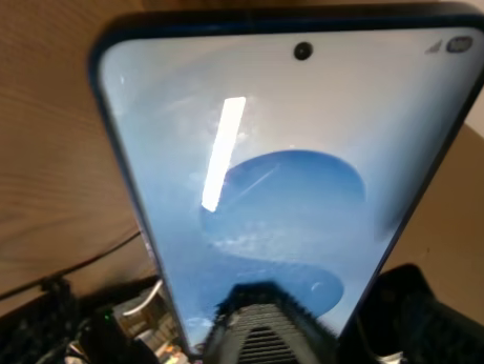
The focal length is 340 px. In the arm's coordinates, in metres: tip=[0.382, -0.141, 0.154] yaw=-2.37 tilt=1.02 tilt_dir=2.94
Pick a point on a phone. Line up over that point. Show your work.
Phone: pixel (285, 112)
Spot straight below the gripper: (196, 261)
Offset right in the image ≈ 0.031 m
Offset up in the image ≈ 0.043 m
Image right, in the arm's axes = (cos(yaw), sin(yaw)) = (cos(-2.37), sin(-2.37)) = (-0.717, -0.697)
Image up, in the arm's axes = (-sin(yaw), cos(yaw)) = (0.697, -0.717)
Move = offset right × image right + offset up × image up = 0.031 × (-0.717, -0.697) + 0.043 × (0.697, -0.717) = (0.008, -0.052) m
Goal = tip + move = (0.382, -0.141) + (0.008, -0.052) = (0.390, -0.193) m
Distance to move = √(0.008² + (-0.052)²) = 0.053 m
Lined up already (within 0.02 m)? 0.053 ≥ 0.02, so no
